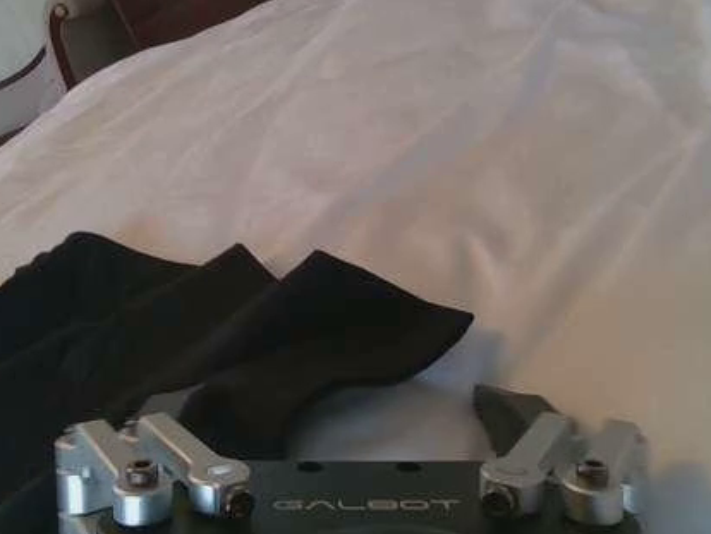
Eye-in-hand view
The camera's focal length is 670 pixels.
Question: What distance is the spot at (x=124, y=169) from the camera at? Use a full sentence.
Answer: The estimated depth of the spot at (x=124, y=169) from the camera is 57.6 centimetres.

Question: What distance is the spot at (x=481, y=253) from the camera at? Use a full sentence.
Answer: The estimated depth of the spot at (x=481, y=253) from the camera is 26.2 centimetres.

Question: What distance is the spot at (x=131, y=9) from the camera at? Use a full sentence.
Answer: The estimated depth of the spot at (x=131, y=9) from the camera is 286.0 centimetres.

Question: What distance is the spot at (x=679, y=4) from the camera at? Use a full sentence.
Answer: The estimated depth of the spot at (x=679, y=4) from the camera is 42.1 centimetres.

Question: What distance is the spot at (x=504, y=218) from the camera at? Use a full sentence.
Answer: The estimated depth of the spot at (x=504, y=218) from the camera is 27.5 centimetres.

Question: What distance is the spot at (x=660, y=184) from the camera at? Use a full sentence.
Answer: The estimated depth of the spot at (x=660, y=184) from the camera is 24.8 centimetres.

